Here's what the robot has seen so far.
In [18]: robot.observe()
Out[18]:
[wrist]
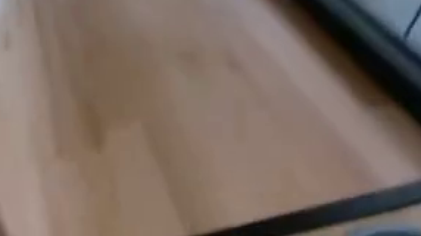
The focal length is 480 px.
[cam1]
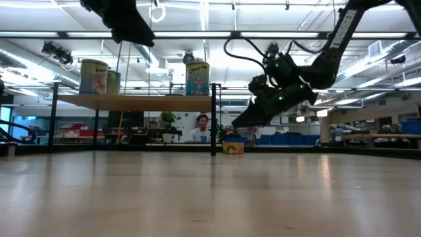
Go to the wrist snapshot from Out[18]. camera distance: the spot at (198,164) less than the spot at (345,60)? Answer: Yes.
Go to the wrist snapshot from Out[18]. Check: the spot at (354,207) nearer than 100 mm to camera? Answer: No.
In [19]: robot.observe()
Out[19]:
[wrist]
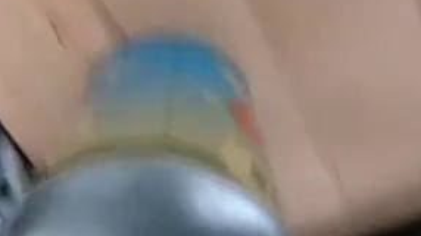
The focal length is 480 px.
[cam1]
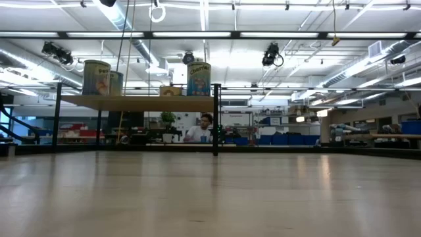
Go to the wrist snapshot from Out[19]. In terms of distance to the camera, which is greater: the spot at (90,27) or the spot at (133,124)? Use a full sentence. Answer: Comparing how far the spot at (90,27) and the spot at (133,124) are from the camera, the farther is the spot at (90,27).
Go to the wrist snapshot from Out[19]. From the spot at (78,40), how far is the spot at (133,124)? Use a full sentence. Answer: Measured point to point, the spot at (78,40) and the spot at (133,124) are 82 mm apart.
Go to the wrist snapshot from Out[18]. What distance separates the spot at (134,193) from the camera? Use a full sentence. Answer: Measured from the camera, the spot at (134,193) is 228 mm away.
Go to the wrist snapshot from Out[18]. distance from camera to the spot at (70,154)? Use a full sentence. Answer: The distance from the camera to the spot at (70,154) is 247 mm.
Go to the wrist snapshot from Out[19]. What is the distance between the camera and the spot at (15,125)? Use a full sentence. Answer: The distance from the camera to the spot at (15,125) is 176 mm.
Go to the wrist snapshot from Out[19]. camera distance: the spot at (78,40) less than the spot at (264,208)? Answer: No.
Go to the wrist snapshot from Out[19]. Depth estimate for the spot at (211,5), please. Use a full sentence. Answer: The spot at (211,5) sits 165 mm from the camera.
